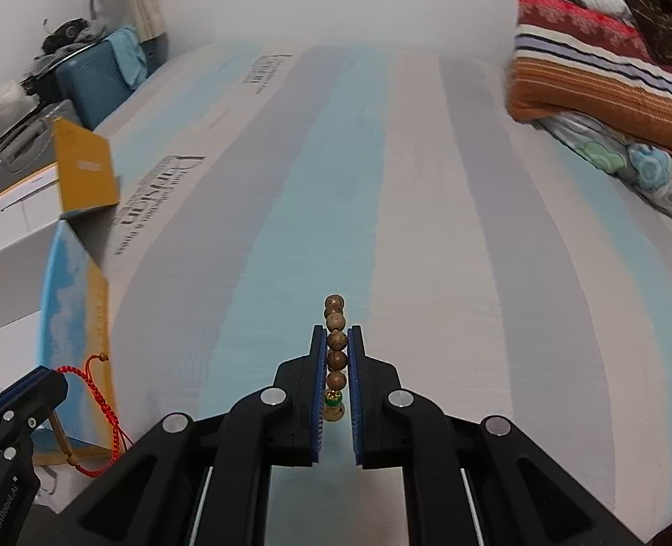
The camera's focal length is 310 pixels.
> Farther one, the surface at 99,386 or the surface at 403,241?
surface at 403,241
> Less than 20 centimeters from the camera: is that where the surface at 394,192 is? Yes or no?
no
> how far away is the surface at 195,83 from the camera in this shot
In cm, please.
74.9
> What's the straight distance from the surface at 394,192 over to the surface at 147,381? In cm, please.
40.9
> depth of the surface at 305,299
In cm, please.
33.1
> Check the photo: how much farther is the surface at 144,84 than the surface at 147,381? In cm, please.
52.1
